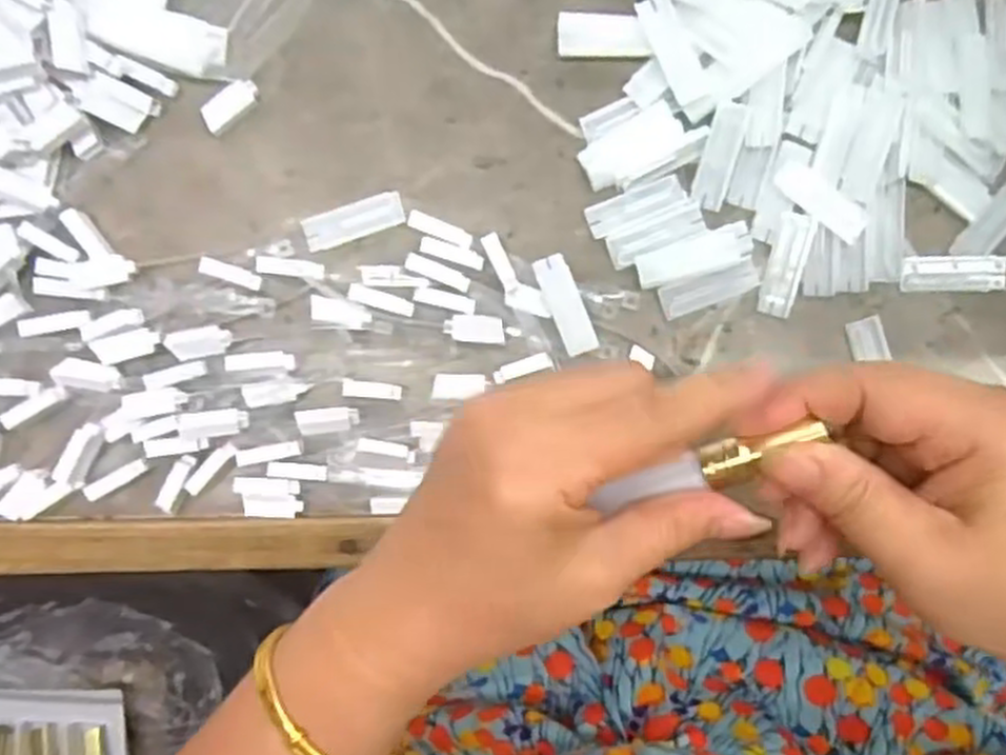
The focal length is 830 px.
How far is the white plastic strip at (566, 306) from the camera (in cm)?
34.0
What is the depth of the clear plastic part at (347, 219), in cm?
34.0
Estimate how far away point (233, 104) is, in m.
0.33
